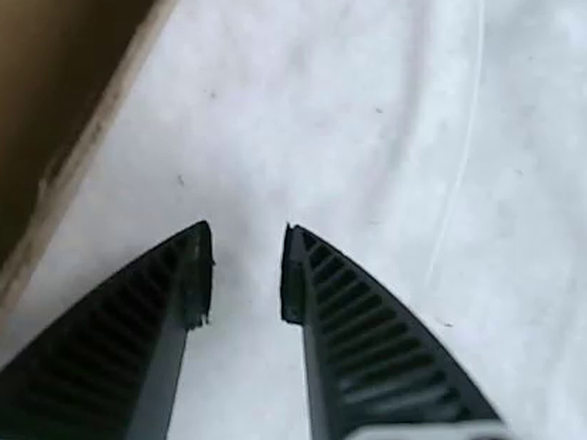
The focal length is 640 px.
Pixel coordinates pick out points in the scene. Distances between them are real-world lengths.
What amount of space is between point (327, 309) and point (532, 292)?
0.095 metres

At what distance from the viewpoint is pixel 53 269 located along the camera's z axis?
15.2 centimetres

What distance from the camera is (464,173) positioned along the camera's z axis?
17.7 centimetres

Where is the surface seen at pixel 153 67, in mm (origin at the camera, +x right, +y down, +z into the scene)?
(-35, -39, 158)

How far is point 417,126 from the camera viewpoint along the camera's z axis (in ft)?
0.555

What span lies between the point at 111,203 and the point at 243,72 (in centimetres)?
4.7

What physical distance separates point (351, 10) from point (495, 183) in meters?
0.062

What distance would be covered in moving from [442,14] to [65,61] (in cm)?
9.6

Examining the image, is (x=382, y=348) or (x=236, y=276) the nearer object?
(x=382, y=348)

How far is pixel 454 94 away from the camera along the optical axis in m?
0.172

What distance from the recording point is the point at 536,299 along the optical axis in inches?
7.22

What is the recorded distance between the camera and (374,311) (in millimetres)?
109

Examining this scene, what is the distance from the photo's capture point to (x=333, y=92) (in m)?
0.165

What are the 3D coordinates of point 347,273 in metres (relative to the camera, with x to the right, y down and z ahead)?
(0.010, 0.010, 0.120)

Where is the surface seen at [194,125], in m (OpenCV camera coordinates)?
(-0.025, -0.024, 0.160)

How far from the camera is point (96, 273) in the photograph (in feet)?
0.503

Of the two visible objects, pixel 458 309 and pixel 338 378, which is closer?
pixel 338 378

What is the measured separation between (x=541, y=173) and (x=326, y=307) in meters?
0.099

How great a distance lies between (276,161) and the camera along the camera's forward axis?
16.3 cm
